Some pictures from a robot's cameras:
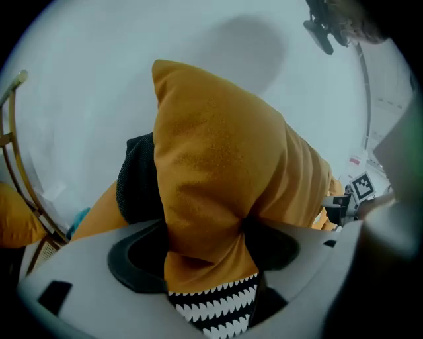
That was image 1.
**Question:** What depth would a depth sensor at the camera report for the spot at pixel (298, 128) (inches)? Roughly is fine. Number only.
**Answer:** 11

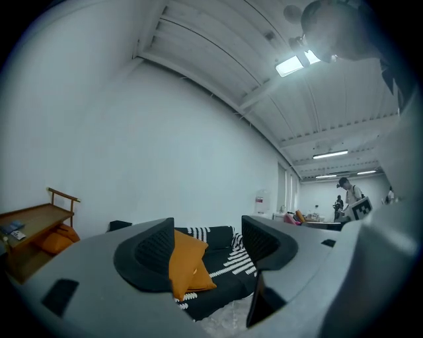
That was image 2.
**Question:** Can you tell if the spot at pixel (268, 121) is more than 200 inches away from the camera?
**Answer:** No

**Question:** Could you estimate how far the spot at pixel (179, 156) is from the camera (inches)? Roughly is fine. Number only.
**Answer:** 44

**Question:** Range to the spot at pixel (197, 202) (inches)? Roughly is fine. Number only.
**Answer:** 46

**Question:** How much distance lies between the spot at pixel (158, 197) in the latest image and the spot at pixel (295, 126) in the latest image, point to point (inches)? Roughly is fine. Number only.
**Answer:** 122

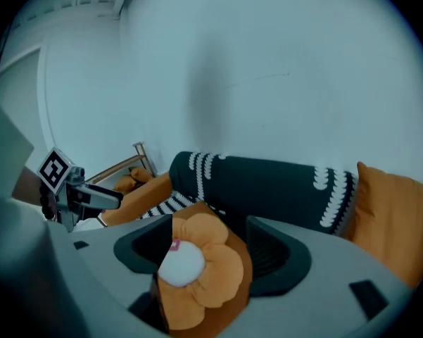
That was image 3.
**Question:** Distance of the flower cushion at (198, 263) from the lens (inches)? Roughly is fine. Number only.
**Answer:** 8

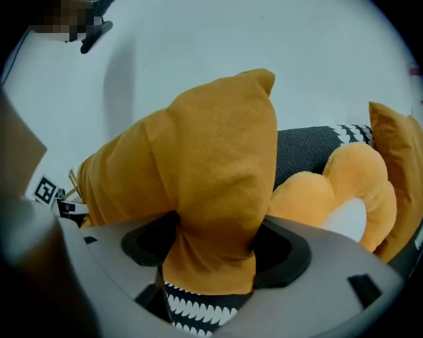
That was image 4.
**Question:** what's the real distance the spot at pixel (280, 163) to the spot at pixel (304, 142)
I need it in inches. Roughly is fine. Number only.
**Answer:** 3

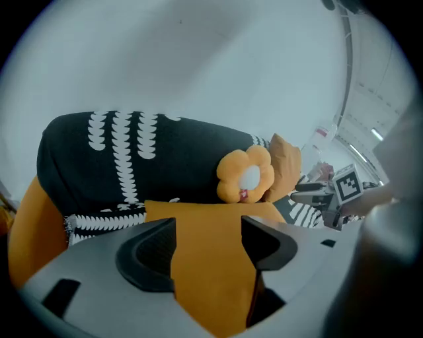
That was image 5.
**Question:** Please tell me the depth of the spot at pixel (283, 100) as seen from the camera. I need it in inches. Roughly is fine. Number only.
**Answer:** 16

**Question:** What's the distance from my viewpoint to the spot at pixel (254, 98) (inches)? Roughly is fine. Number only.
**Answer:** 13

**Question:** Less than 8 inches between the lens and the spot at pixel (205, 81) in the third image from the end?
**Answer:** No

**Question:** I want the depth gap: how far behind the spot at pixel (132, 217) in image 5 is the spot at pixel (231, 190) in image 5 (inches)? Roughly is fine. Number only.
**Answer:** 5

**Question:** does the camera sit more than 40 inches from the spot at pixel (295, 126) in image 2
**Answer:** Yes

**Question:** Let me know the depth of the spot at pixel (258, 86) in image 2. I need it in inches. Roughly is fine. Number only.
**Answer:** 50

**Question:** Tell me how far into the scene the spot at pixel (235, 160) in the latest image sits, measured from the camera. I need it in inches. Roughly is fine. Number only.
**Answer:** 14

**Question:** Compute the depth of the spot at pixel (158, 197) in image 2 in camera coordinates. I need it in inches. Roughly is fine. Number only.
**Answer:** 36

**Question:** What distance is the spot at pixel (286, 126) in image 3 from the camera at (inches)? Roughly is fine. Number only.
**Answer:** 11

